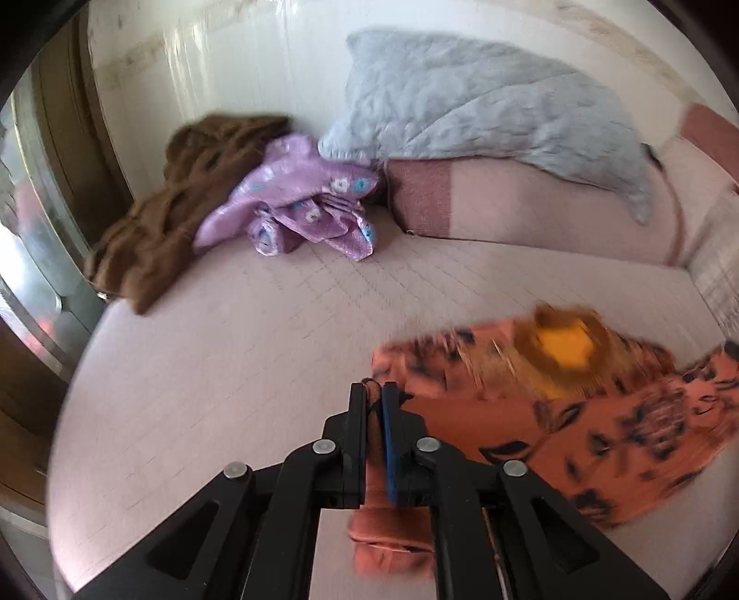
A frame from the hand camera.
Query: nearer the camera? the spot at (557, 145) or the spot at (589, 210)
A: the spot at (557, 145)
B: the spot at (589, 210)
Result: A
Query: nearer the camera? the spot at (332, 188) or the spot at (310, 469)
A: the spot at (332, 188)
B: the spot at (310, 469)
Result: B
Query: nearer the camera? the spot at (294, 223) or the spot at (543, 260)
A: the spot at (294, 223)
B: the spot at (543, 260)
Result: A
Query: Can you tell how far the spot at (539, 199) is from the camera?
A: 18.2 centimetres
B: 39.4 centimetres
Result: B
